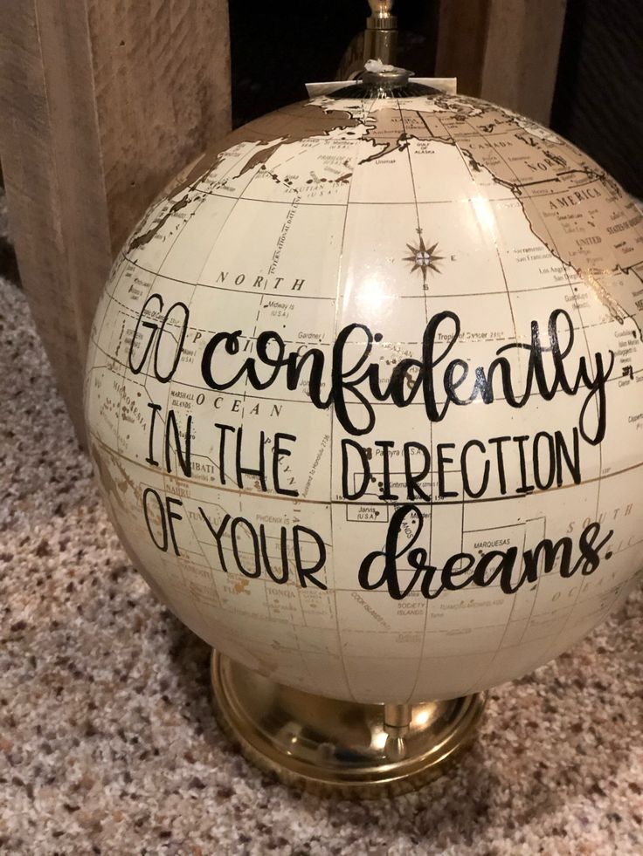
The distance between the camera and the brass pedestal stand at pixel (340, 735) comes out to 0.544 m.
